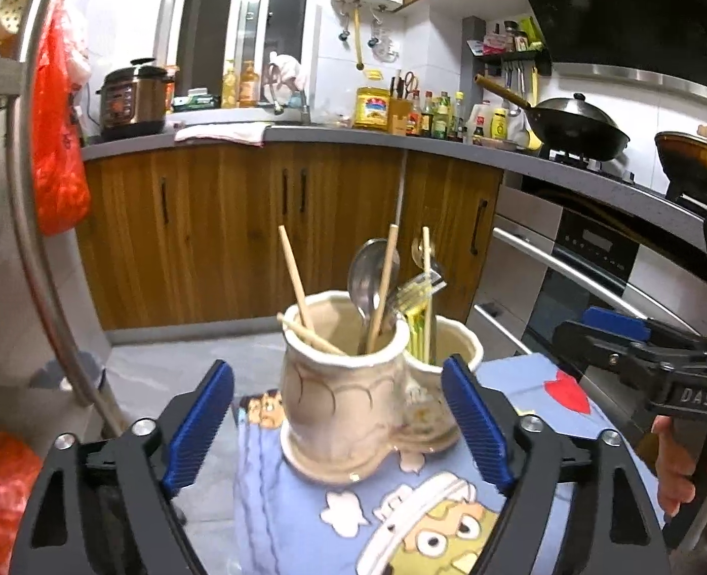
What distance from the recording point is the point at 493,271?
742mm

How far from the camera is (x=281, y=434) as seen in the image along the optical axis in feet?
0.85

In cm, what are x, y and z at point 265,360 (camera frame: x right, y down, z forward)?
(-31.9, 26.7, 108.3)

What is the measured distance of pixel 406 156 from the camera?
1.05 meters

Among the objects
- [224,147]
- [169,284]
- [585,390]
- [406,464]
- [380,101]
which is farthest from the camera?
[380,101]

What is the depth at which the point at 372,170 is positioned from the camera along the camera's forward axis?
1.05 metres

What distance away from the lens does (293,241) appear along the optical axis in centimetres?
106.8

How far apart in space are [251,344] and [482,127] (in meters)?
1.35

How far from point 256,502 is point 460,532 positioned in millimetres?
176

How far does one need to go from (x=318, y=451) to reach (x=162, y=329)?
1081mm

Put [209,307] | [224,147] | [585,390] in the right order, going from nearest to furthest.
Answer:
1. [585,390]
2. [224,147]
3. [209,307]

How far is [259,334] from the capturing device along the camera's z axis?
120.6 cm

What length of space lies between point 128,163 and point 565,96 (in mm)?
1577

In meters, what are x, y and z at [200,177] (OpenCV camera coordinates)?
(-0.473, -0.342, 0.846)

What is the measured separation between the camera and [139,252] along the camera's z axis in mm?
868

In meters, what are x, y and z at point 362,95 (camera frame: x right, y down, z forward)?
(0.052, -0.886, 1.251)

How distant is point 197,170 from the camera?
831 mm

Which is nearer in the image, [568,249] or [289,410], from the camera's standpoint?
[289,410]

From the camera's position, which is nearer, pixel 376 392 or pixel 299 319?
pixel 376 392

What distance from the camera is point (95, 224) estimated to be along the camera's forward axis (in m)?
0.76

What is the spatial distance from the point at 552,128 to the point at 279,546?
1.01m

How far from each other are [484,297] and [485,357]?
16.6 cm

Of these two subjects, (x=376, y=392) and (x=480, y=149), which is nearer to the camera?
(x=376, y=392)
